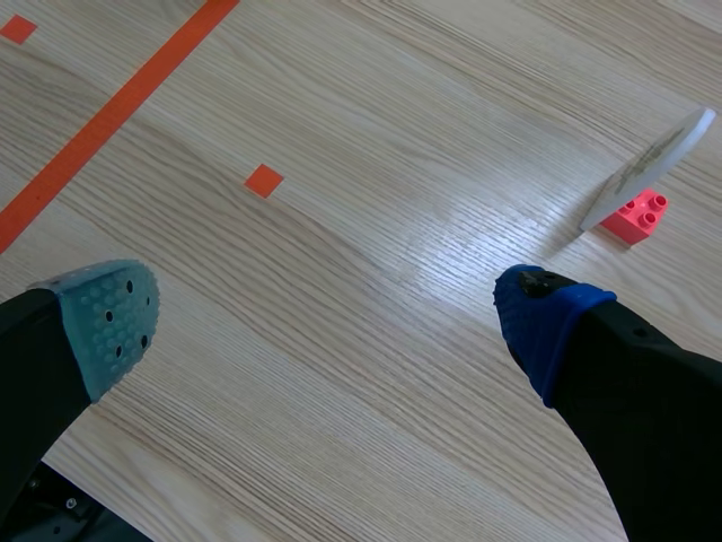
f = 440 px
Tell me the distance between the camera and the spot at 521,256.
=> 0.301 m
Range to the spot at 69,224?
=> 0.283 m
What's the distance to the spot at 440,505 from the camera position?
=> 0.254 m
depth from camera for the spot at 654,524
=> 0.068 m
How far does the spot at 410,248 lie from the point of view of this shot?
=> 0.297 m
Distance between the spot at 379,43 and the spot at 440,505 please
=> 0.326 m
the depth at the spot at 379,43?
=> 0.341 m
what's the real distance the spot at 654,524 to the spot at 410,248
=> 0.236 m
